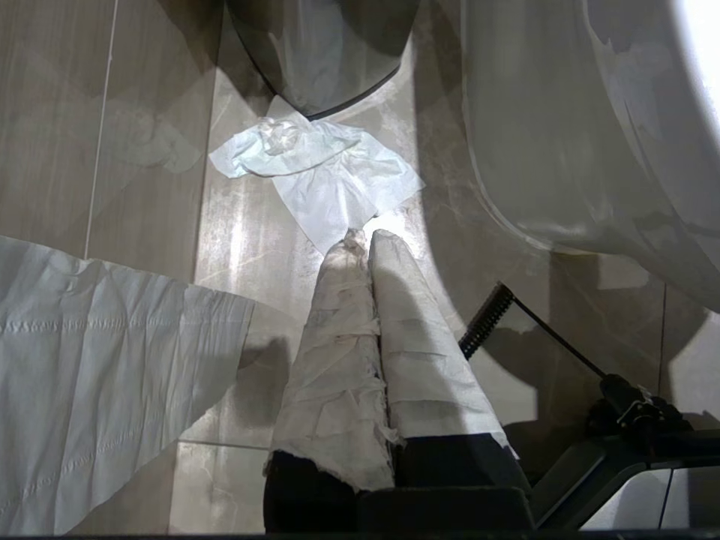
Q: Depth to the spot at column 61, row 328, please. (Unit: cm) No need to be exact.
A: 16
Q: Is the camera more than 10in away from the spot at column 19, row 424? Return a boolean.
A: false
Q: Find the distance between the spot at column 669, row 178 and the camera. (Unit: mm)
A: 270
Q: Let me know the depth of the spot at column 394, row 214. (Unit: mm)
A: 656
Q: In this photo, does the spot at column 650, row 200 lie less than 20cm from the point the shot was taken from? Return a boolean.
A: false
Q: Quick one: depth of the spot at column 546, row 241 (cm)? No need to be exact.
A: 66
